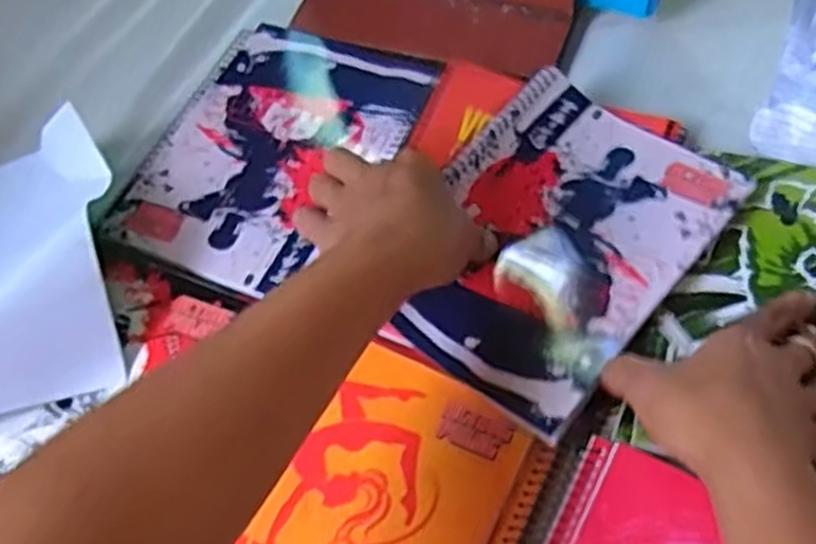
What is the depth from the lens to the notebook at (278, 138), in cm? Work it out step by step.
Edge pixels: (101, 233), (441, 66)
Physical size across the line of sight ≈ 24.7 cm
Apparent size = √((441 - 101)² + (233 - 66)²) = 379 px
Focal length ≈ 850 px
Depth = focal length × physical size / apparent size = 850 × 24.7 / 379 = 55.4 cm
